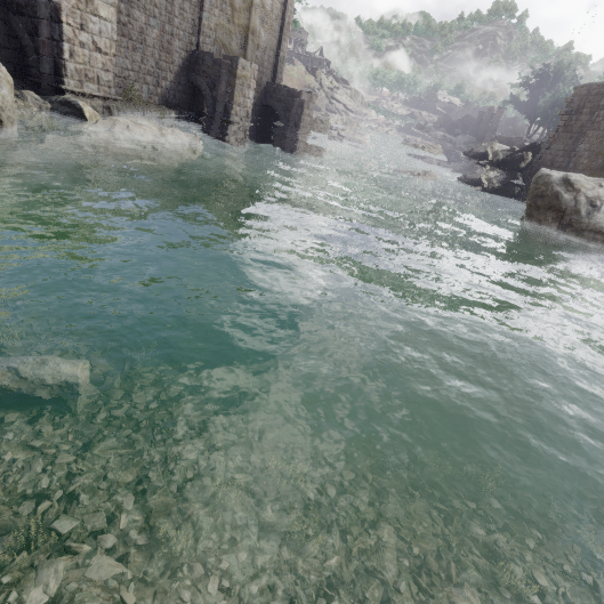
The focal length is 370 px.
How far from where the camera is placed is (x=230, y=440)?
13.2 feet

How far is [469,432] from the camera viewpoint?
17.4 ft

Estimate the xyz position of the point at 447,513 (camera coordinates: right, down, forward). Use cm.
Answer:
(153, 225, 399)

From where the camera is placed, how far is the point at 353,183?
2125 centimetres

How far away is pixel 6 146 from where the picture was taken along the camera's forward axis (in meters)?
8.23

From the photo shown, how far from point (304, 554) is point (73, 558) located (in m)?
1.85

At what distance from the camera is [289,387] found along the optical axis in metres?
5.12

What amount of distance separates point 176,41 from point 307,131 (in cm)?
1282

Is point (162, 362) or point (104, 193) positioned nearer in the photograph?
point (162, 362)

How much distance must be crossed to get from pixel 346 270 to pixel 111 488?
7561mm

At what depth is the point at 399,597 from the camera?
3099 mm

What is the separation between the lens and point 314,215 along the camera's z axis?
13439mm

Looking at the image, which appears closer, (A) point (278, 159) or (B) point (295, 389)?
(B) point (295, 389)

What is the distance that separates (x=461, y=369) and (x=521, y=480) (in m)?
2.34

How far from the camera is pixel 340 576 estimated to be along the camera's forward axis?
3.11 meters

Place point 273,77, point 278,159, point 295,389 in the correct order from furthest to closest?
point 273,77
point 278,159
point 295,389

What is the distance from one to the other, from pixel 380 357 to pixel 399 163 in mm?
29822

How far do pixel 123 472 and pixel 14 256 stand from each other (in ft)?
14.4

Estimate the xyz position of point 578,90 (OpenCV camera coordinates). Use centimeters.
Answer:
(2072, -1592, 2934)

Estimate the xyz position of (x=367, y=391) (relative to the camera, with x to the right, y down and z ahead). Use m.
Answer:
(0.96, 1.34, 5.56)

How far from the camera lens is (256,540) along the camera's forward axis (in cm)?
317

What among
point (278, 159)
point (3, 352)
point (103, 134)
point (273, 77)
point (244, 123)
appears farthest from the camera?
point (273, 77)

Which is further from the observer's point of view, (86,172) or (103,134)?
(103,134)
